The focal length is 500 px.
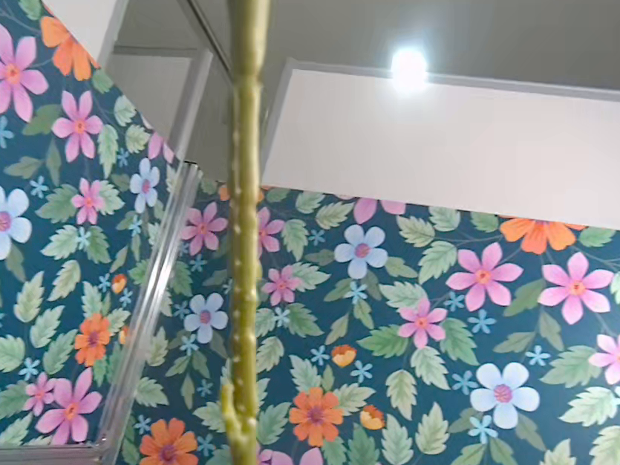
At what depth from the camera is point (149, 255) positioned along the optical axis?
915 millimetres

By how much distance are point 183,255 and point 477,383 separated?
566 mm

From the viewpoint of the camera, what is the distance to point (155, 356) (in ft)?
2.967

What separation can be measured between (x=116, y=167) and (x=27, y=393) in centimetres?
35.8

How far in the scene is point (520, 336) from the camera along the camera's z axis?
76.2cm

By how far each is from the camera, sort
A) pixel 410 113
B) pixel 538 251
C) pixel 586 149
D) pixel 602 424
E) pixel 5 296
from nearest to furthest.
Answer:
pixel 5 296, pixel 602 424, pixel 538 251, pixel 586 149, pixel 410 113

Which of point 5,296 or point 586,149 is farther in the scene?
point 586,149

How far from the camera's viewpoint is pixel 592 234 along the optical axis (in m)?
0.786

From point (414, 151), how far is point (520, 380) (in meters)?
0.403

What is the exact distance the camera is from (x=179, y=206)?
96.0 cm

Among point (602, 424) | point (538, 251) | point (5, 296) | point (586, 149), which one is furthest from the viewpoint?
point (586, 149)

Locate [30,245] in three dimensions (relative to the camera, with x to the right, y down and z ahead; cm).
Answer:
(-38.9, 1.8, 65.4)

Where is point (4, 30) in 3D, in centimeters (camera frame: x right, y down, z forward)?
(-36.0, -21.9, 58.1)

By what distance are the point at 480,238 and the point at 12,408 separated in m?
0.751

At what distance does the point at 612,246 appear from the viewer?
774mm

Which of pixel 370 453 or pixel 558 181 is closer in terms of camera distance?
pixel 370 453

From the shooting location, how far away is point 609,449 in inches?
27.09

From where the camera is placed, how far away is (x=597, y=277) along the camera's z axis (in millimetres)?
764

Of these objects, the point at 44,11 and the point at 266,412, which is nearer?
the point at 44,11

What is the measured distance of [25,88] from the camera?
2.024ft

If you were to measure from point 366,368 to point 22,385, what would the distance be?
0.528 metres

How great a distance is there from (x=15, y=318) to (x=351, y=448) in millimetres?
535

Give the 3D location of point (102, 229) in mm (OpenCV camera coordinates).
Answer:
(-342, -3, 786)
